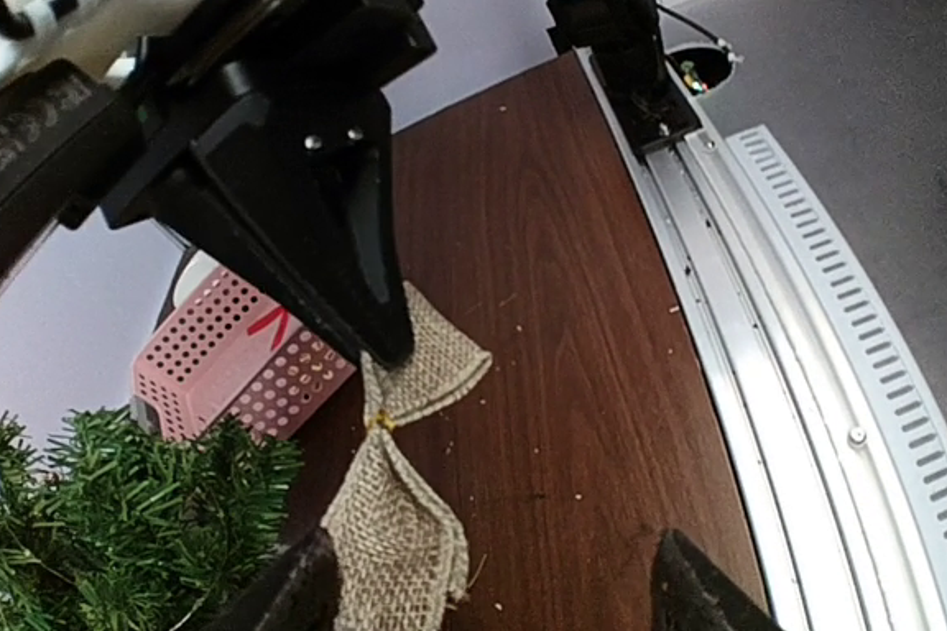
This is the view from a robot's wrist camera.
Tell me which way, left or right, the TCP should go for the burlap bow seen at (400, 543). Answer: Confirmed: left.
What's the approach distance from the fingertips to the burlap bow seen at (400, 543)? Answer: Close to 8 mm.
